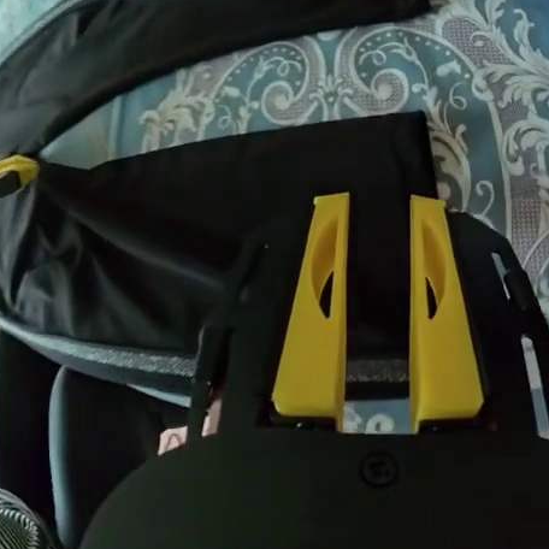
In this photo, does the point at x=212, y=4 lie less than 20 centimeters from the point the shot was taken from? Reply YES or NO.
NO.
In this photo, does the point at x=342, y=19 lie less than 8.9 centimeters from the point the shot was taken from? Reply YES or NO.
NO.
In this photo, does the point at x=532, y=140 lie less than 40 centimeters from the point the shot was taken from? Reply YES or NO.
YES.
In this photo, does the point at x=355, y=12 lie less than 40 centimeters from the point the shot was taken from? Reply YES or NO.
YES.
